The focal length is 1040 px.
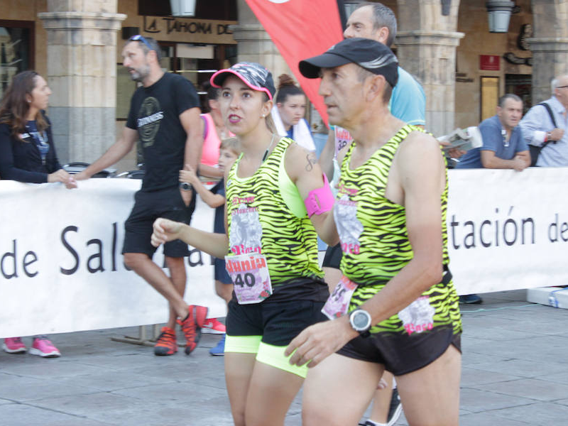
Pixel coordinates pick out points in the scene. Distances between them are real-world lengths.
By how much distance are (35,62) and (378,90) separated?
15.4 m

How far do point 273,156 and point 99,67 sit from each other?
9769mm

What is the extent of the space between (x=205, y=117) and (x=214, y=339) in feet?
5.35

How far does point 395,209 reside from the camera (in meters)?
3.09

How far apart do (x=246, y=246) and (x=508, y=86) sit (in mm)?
22701

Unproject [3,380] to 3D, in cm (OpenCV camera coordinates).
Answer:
(-168, 100, 621)

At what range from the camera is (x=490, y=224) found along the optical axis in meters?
9.24

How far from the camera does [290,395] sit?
3.74 metres

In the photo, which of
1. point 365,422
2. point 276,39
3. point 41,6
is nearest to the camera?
point 365,422

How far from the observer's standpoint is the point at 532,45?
2006 centimetres

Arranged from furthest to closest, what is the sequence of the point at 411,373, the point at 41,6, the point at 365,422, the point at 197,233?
the point at 41,6 → the point at 365,422 → the point at 197,233 → the point at 411,373

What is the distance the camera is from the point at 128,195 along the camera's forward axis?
7405 millimetres

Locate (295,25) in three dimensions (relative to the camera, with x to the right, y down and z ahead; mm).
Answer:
(66, -1124, 6232)

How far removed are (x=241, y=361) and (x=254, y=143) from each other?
830 millimetres

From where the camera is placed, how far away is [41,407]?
216 inches

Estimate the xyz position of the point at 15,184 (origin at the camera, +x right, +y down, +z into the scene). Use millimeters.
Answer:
(-1771, -189, 6838)

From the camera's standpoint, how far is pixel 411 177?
2.99m

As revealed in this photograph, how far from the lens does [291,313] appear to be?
12.7ft

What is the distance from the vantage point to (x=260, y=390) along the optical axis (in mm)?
3689

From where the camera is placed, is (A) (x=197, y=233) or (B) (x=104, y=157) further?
(B) (x=104, y=157)

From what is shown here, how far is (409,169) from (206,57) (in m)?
17.6

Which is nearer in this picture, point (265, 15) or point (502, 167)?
point (265, 15)

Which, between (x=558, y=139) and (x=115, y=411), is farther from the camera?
(x=558, y=139)
